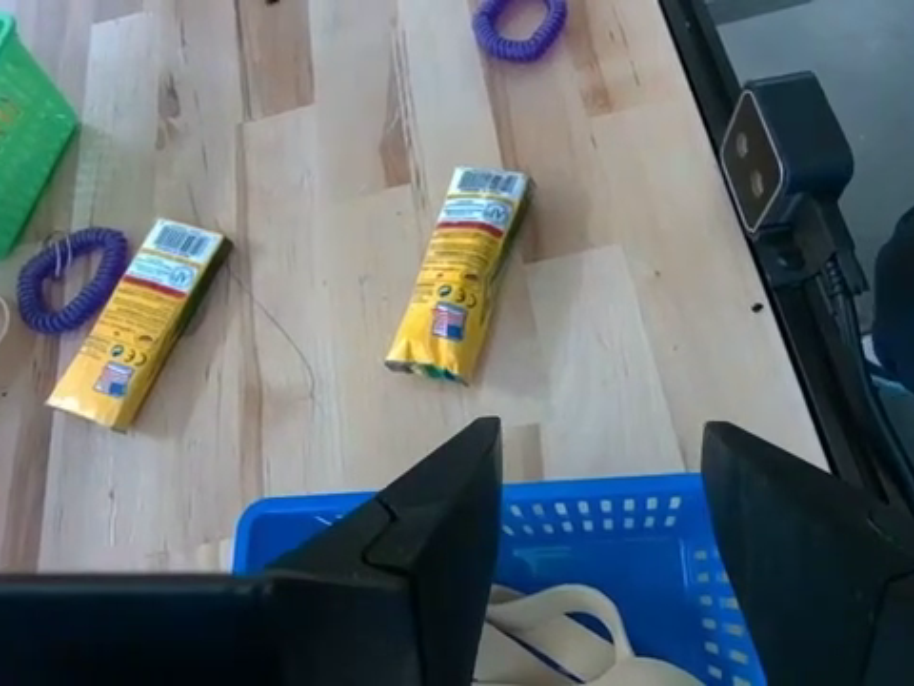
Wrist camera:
- Where, right or left, would the blue basket at (x=612, y=534) be in a left-right mirrored copy of the picture?
- left
- Would swinging the camera left bring the small yellow rectangular box at (x=101, y=391) closer to the middle of the image?
- yes
